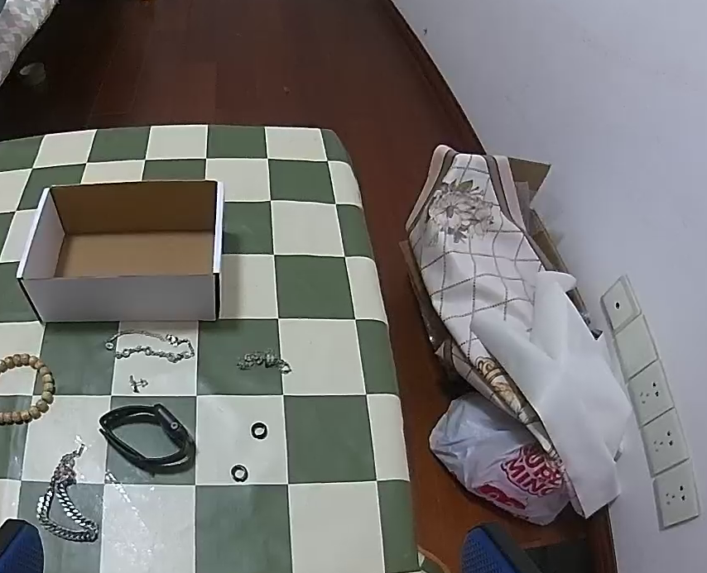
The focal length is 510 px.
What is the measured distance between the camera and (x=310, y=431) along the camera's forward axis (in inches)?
16.79

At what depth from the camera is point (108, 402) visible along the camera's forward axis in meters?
0.40

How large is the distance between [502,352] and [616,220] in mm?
382

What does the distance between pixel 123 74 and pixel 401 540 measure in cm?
164.2

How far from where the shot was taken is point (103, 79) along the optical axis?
4.776ft

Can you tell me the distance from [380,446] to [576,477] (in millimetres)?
460

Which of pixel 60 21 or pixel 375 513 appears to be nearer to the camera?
pixel 375 513

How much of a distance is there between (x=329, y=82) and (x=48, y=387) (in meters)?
1.49

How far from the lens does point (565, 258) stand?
3.481ft

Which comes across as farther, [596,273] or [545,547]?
[596,273]

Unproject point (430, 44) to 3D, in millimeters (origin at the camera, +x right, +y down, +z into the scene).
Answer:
(316, -904, 1741)

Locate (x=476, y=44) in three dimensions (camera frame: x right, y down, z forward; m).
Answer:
(0.400, -0.745, 1.410)

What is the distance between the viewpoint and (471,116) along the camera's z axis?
149.6 centimetres

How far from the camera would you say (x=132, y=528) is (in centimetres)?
34.0

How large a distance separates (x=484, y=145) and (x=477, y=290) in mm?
701

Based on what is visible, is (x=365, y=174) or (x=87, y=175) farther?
(x=365, y=174)

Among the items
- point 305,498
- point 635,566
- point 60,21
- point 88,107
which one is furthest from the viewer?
point 60,21

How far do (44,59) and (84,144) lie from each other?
1.36 m

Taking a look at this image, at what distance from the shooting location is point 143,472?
370 millimetres

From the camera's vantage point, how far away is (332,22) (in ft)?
6.48

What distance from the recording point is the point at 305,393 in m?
0.45

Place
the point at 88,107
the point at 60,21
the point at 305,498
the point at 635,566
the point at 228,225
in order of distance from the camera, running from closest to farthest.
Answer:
the point at 305,498
the point at 228,225
the point at 635,566
the point at 88,107
the point at 60,21

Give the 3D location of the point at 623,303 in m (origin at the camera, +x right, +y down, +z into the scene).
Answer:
(0.515, 0.010, 0.873)
